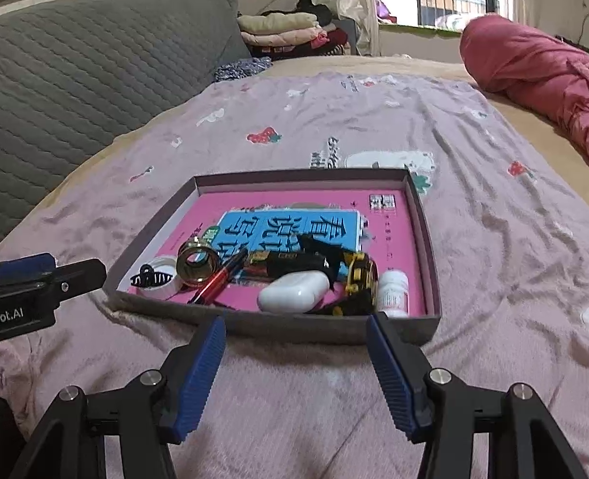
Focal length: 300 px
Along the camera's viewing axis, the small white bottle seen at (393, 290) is 20.7cm out.
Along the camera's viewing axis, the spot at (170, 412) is 6.4cm out.
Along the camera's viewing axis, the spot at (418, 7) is 239.2cm out.
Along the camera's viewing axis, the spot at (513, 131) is 48.9cm out.
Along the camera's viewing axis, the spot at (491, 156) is 42.2cm out.
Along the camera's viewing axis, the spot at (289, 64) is 144.4cm out.
